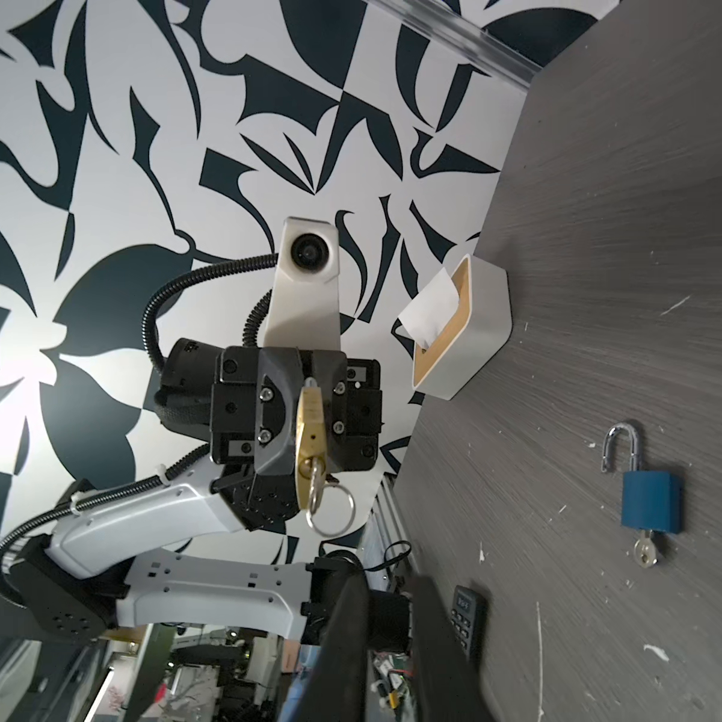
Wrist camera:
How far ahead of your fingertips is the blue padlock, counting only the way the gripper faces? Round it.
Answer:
13 centimeters
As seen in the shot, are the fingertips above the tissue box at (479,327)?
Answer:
no
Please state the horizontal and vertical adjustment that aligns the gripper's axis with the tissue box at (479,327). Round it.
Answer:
right 11 centimeters; down 10 centimeters
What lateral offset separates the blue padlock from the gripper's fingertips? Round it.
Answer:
right 17 centimeters
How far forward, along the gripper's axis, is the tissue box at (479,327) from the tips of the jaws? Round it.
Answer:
40 centimeters
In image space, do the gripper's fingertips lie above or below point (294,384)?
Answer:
below
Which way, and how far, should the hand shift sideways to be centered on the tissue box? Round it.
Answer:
right 11 centimeters
